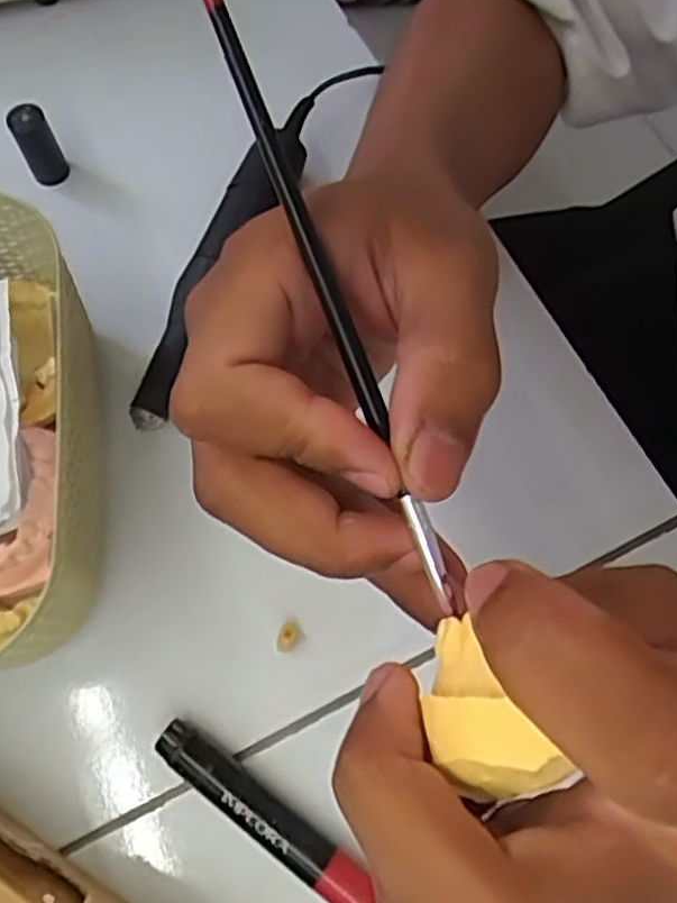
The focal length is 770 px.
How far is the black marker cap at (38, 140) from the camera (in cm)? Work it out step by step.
Opposite edges: (17, 105), (58, 185)
Real span ~ 4.3 cm
Apparent span = sqrt((58 - 17)**2 + (185 - 105)**2) = 90 px
Distance = focal length * real span / apparent span = 770 * 4.3 / 90 = 36.8 cm
